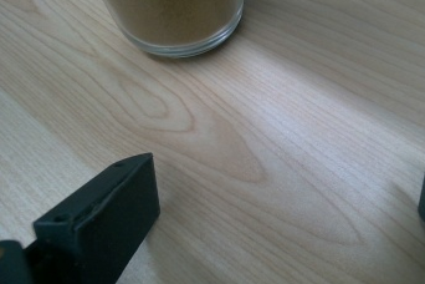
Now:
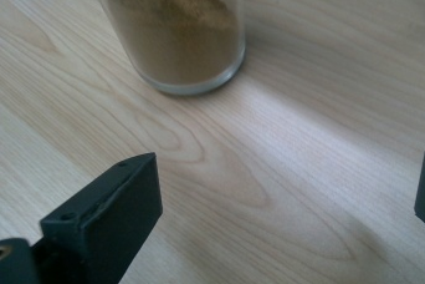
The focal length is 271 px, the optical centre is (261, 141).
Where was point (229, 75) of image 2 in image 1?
[223, 36]
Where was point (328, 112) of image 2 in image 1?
[337, 79]
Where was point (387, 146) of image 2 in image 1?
[404, 117]
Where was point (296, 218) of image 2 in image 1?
[296, 196]
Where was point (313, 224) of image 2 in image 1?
[316, 203]
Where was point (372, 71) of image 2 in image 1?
[389, 34]
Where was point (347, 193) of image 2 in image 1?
[356, 169]
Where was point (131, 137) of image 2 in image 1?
[113, 104]
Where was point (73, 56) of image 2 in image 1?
[56, 18]
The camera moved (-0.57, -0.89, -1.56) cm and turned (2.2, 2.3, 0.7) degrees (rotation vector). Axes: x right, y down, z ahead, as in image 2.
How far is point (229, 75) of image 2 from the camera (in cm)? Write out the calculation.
Match in image 1: (223, 36)
Lens distortion: small
Corrected for the turn = (223, 36) rotated by (-2.2, -2.3, -0.7) degrees = (211, 48)
Shift in y = 48 − 75 = -27 px
Pixels from centre = 48 − 141 = -93 px
Depth = (focal length × move down − pixels from centre × move ahead) ÷ shift = (271 × (-0.89) − (-93) × (-1.56)) ÷ (-27) = (-241.19 − 145.08) ÷ (-27) = -386.27 ÷ (-27) = 14.3 cm
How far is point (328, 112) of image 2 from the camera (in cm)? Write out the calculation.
Match in image 1: (337, 79)
Lens distortion: small
Corrected for the turn = (337, 79) rotated by (-2.2, -2.3, -0.7) degrees = (324, 90)
Shift in y = 90 − 112 = -22 px
Pixels from centre = 90 − 141 = -51 px
Depth = (focal length × move down − pixels from centre × move ahead) ÷ shift = (271 × (-0.89) − (-51) × (-1.56)) ÷ (-22) = (-241.19 − 79.56) ÷ (-22) = -320.75 ÷ (-22) = 14.6 cm
